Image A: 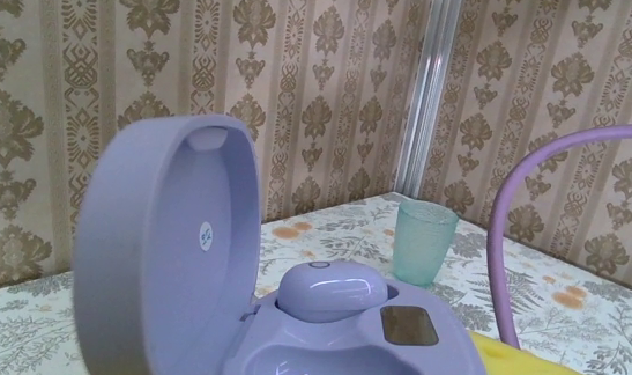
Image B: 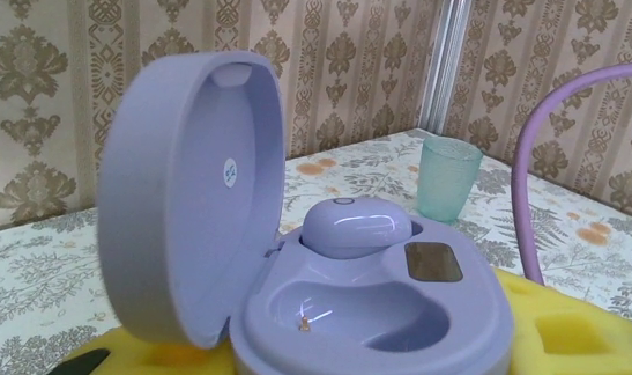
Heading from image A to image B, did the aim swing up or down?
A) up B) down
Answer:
B
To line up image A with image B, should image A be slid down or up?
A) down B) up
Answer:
B
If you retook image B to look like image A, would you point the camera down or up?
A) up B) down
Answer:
A
